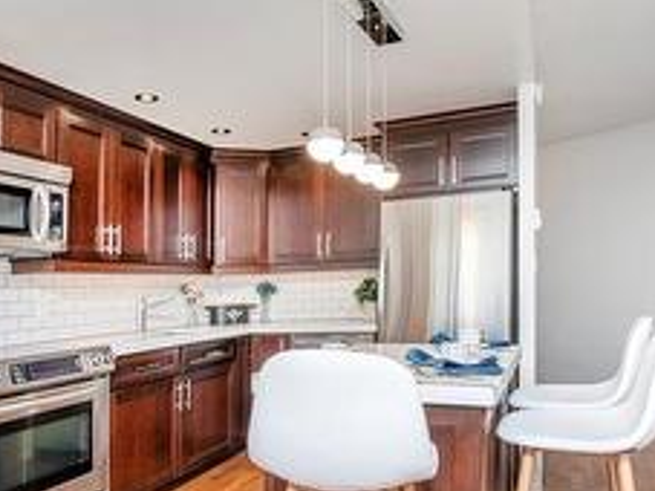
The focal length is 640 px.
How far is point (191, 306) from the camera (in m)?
4.865
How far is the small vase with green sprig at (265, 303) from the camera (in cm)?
509.0
